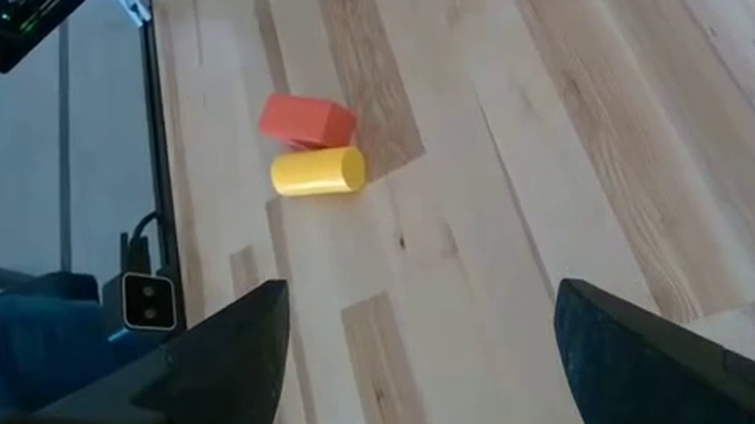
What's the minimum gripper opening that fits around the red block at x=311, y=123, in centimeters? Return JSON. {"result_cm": 3.5}
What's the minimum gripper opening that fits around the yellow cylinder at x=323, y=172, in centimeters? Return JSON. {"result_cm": 3.0}
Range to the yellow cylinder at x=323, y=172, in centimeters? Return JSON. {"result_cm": 36.1}
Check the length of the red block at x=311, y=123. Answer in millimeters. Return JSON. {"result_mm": 69}
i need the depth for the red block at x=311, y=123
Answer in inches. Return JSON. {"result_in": 14.6}
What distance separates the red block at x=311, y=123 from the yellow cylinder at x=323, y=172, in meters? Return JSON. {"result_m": 0.036}
